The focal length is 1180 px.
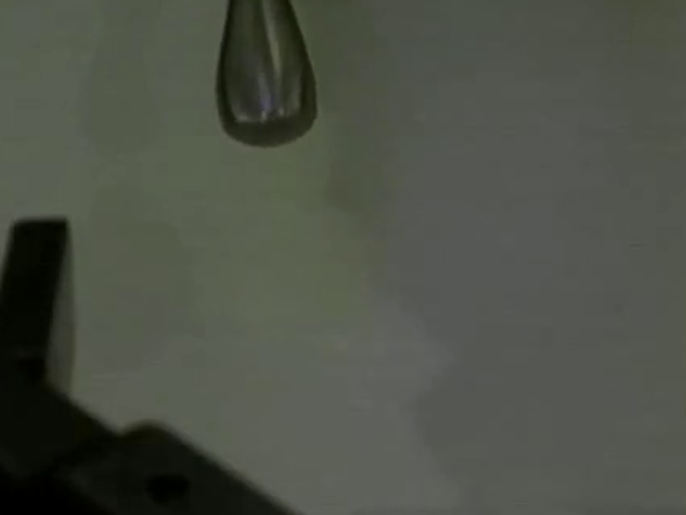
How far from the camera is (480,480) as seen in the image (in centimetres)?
42.1

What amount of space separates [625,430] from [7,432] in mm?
341

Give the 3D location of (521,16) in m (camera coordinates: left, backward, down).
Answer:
(-0.066, -0.446, -0.090)

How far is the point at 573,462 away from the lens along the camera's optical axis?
0.420m

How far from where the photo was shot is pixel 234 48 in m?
0.312

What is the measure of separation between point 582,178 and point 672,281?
0.046 meters

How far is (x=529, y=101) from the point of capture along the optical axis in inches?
17.42

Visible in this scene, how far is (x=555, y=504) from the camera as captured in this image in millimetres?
418

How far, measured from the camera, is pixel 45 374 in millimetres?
124

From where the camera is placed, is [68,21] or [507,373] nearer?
[507,373]

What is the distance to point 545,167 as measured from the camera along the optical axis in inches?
17.29

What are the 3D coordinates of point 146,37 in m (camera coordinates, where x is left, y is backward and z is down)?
(0.078, -0.458, -0.088)

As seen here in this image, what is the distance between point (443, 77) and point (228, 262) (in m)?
0.106

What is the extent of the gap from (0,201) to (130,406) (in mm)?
98

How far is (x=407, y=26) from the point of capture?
1.470ft
